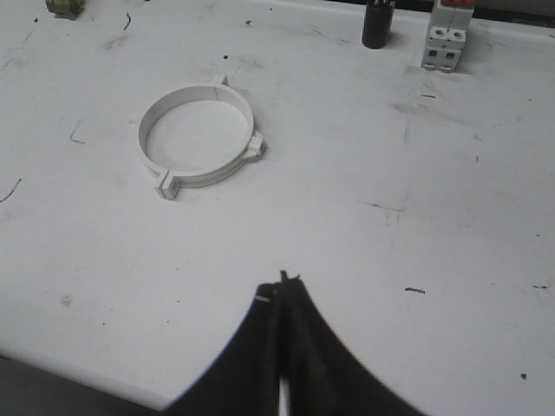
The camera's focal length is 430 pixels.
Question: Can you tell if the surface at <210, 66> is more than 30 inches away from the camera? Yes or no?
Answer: No

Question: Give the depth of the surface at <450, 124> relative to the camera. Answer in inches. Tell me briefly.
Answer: Estimated at 17.0 inches.

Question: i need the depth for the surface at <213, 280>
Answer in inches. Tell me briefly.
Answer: Roughly 14.4 inches.

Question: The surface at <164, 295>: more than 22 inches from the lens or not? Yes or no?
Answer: No

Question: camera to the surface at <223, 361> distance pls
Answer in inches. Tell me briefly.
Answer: Roughly 3.0 inches.

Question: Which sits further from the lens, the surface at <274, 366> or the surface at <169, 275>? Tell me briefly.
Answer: Farther: the surface at <169, 275>

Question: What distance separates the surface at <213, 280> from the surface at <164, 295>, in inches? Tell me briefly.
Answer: About 1.7 inches, straight-line.

